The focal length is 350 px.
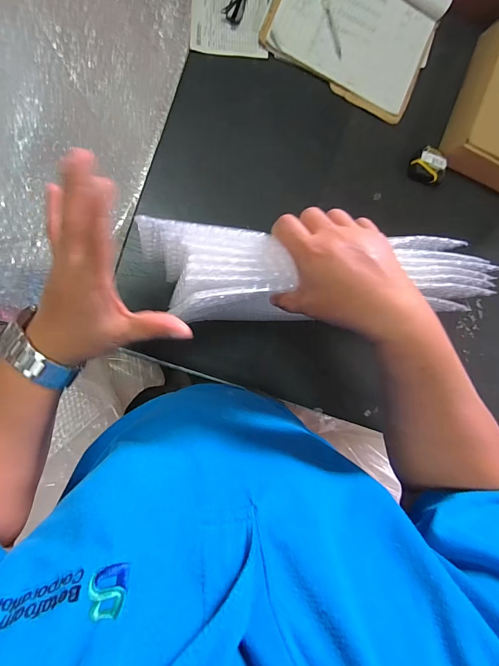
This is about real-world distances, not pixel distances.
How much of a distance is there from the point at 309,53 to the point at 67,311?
2.074 feet

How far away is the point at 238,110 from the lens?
594 mm

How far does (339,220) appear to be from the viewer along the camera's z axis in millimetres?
286

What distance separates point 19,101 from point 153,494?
1.758 ft

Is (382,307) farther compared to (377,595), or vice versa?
(382,307)

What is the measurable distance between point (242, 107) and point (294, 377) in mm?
503

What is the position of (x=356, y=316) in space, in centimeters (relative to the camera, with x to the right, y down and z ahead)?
(7.9, -1.4, 26.4)

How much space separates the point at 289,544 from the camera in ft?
0.68

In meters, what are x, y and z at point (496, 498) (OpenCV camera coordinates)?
(0.177, 0.116, 0.276)

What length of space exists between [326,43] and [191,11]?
24.0 cm

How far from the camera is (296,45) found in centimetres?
56.4

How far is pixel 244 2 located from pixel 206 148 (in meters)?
0.26

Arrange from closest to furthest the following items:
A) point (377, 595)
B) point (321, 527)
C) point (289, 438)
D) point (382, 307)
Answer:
1. point (377, 595)
2. point (321, 527)
3. point (382, 307)
4. point (289, 438)

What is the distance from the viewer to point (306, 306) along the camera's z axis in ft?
0.95

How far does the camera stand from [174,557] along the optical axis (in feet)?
0.63

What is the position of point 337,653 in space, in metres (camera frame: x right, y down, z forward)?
(0.036, 0.133, 0.163)

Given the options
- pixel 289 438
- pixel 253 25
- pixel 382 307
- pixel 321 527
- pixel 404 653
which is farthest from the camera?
pixel 253 25

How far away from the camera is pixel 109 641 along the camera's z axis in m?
0.16

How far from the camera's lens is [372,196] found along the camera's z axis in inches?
25.66

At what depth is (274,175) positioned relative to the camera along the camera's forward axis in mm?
640

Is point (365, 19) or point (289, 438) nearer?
point (289, 438)

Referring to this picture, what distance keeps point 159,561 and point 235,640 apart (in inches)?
2.07

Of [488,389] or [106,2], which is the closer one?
[106,2]
